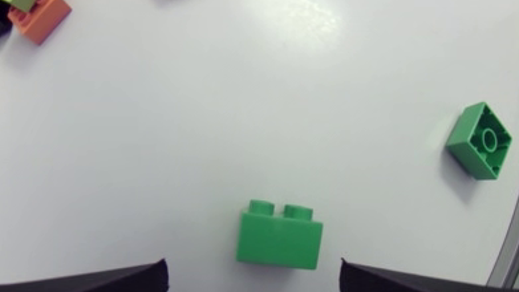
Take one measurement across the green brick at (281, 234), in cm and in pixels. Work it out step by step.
Physical span ≈ 3.1 cm
Edge pixels: (239, 229), (319, 240)
Span in pixels = √((319 - 239)² + (240 - 229)²) = 81 px
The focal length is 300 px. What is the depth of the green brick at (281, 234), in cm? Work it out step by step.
Distance from the camera = focal length · physical span / span in pixels = 300 · 3.1 / 81 = 11.5 cm
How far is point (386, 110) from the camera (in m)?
0.15
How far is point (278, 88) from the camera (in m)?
0.14
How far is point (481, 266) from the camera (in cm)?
15.0
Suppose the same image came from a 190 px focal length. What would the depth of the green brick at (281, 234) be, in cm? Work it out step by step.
Distance from the camera = focal length · physical span / span in pixels = 190 · 3.1 / 81 = 7.3 cm
